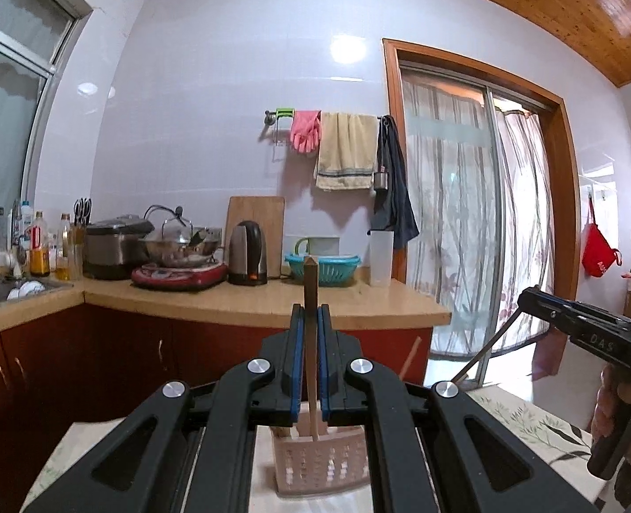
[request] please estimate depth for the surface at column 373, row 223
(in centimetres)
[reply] 114.5
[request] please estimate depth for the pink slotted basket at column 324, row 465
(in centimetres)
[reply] 28.6
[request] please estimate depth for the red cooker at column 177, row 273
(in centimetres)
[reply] 80.5
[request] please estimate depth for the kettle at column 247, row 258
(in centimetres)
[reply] 93.7
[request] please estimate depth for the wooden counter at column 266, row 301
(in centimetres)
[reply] 77.1
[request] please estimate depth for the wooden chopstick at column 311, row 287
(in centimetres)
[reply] 11.9
